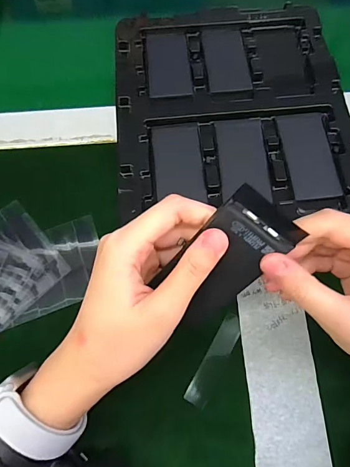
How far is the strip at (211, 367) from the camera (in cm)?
27.3
